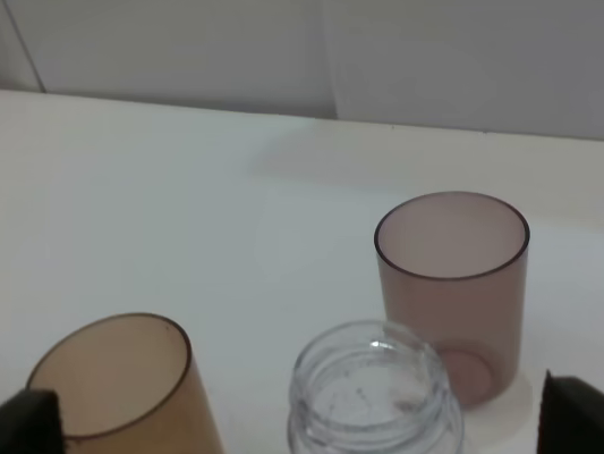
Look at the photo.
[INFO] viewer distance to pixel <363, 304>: 0.425 metres
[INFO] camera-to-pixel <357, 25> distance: 0.581 metres
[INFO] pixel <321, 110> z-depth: 0.654 metres
